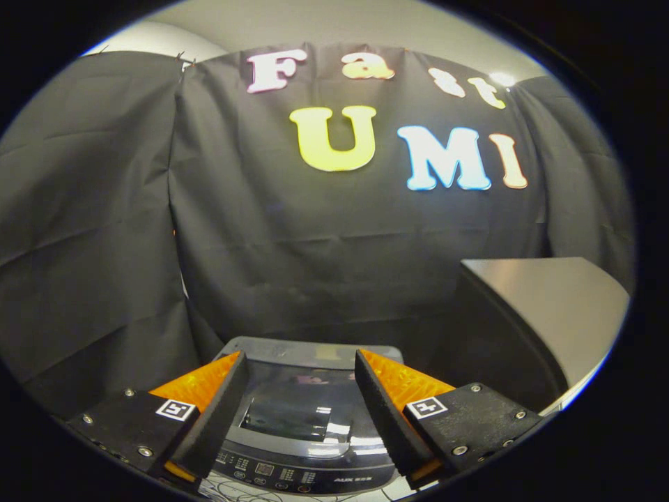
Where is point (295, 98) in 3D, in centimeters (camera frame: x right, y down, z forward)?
(-13.0, -70.4, 70.9)

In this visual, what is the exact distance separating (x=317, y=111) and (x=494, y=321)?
91.5 cm

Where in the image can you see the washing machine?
[300, 424]

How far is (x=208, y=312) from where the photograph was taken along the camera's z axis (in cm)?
73.0

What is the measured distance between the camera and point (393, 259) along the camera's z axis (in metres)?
0.842

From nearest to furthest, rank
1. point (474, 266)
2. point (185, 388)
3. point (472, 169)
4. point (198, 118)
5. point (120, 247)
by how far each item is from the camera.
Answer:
1. point (185, 388)
2. point (474, 266)
3. point (120, 247)
4. point (198, 118)
5. point (472, 169)

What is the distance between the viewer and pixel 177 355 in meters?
0.574

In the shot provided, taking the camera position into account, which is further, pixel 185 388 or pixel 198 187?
pixel 198 187

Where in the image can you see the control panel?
(285, 477)

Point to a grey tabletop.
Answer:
[550, 307]

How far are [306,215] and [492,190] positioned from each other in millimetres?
774

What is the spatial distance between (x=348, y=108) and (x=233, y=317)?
3.391 ft

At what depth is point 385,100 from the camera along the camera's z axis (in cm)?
72.5

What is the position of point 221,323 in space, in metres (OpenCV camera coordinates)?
(-0.423, 0.316, 0.754)

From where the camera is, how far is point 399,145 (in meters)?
0.768

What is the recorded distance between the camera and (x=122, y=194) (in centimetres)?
45.2

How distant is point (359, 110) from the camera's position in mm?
737

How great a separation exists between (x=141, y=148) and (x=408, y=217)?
101.8 cm

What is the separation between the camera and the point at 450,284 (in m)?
0.841

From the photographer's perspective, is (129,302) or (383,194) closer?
(129,302)
